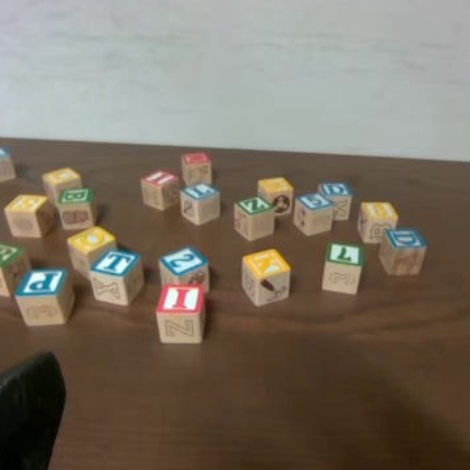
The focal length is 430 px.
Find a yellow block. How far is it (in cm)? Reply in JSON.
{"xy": [266, 263], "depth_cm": 33.7}
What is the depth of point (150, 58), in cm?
54.4
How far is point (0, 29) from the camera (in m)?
0.532
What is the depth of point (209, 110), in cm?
57.7
